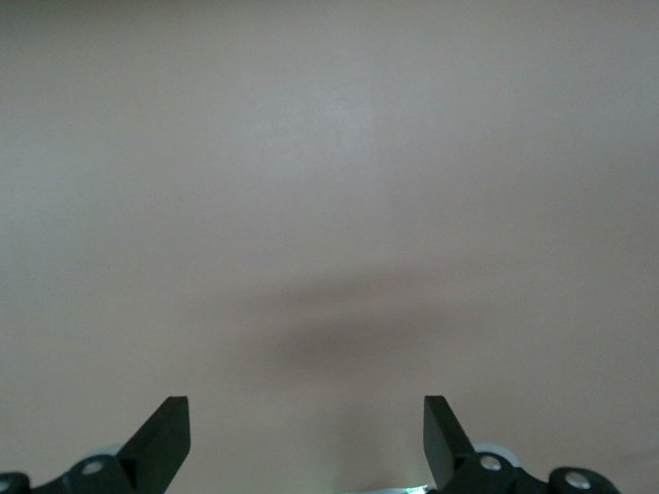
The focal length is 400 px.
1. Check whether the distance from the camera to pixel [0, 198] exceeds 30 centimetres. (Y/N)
Y
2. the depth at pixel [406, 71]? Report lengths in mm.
Approximately 543 millimetres
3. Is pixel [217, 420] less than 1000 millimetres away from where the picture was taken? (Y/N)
Y
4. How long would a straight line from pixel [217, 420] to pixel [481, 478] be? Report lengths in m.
Approximately 0.623 metres
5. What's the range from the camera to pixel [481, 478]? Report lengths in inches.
Approximately 4.0 inches
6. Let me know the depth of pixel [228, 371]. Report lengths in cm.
Approximately 62.7 centimetres
